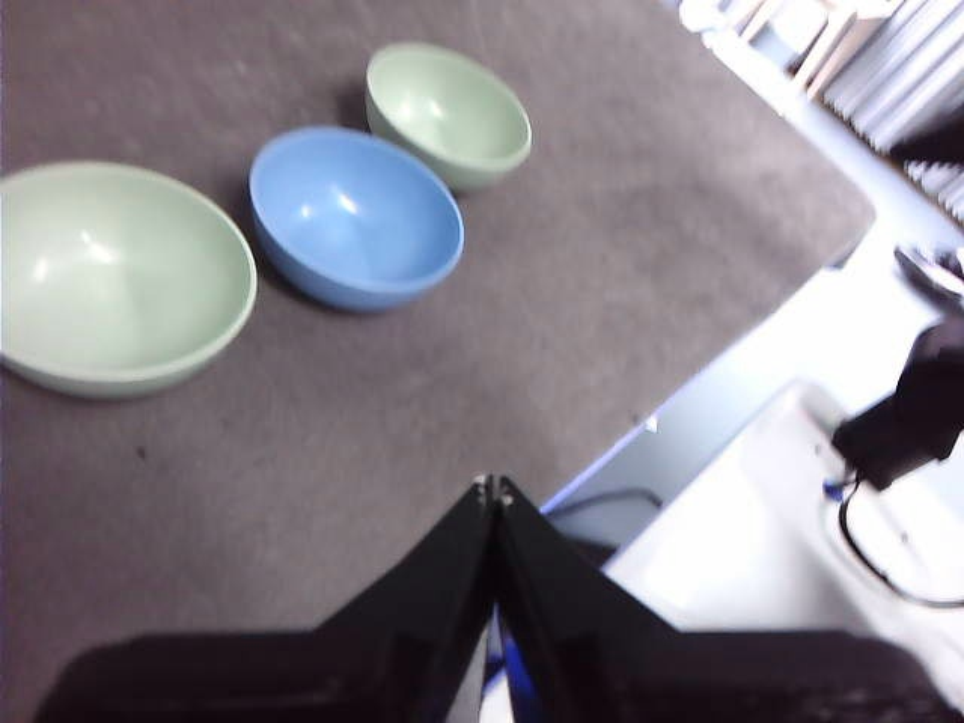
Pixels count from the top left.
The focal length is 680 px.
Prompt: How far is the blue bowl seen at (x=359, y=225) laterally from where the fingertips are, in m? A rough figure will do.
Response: left 0.10

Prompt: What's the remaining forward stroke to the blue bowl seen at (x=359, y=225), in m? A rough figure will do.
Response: 0.38

